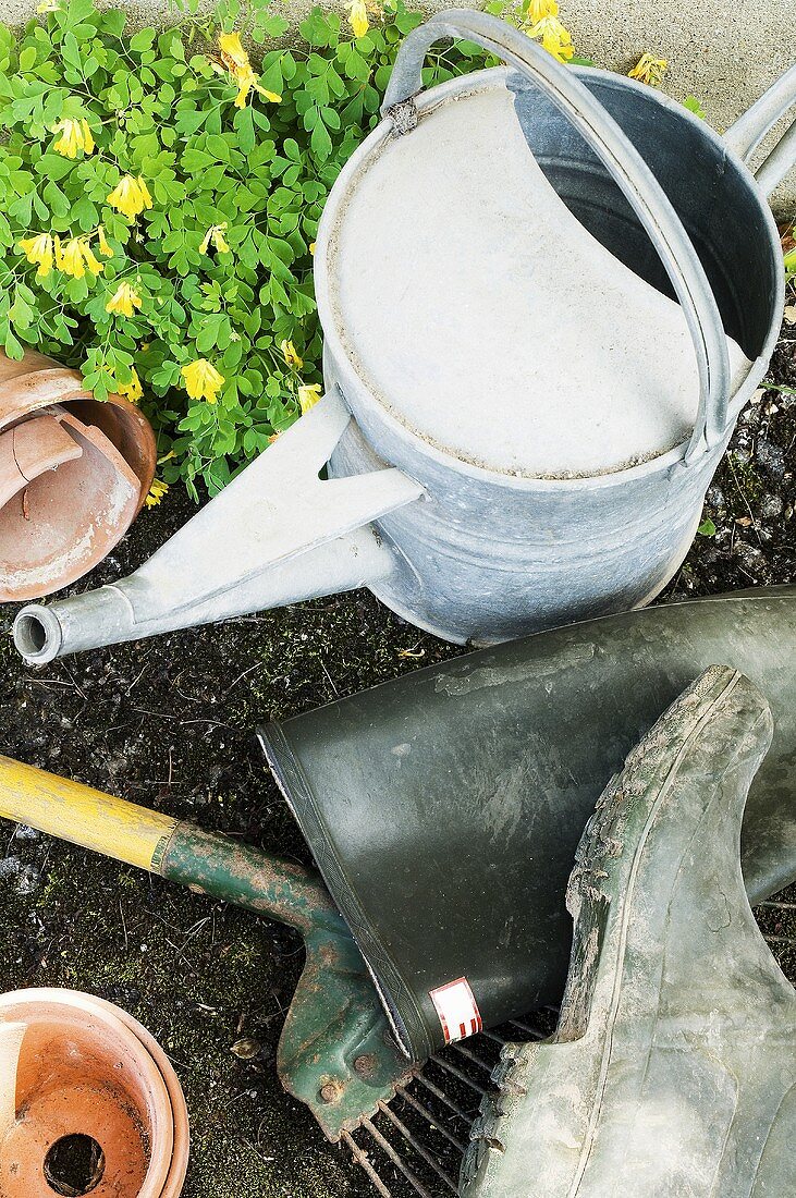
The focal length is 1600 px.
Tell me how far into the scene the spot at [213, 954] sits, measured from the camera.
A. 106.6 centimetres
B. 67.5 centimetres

A

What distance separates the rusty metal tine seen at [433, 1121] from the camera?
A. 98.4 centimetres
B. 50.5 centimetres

A

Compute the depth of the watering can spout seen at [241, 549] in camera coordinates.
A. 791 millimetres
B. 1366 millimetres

A

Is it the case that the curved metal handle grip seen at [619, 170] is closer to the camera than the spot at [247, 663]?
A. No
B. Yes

B

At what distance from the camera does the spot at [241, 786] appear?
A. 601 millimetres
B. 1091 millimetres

B

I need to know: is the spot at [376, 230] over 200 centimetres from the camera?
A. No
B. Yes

A

